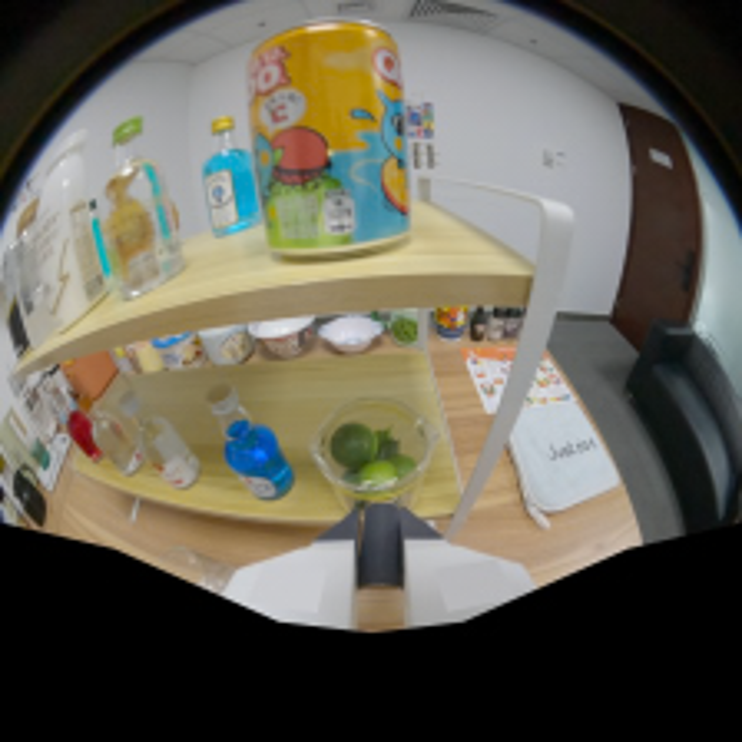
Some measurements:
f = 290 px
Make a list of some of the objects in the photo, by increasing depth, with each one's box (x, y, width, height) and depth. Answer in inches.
blue glass bottle: [202, 116, 60, 122]; 5.8 in
clear glass bottle: [209, 384, 86, 116]; 6.6 in
clear glass bottle: [119, 391, 80, 99]; 6.8 in
white bowl: [318, 315, 66, 39]; 23.7 in

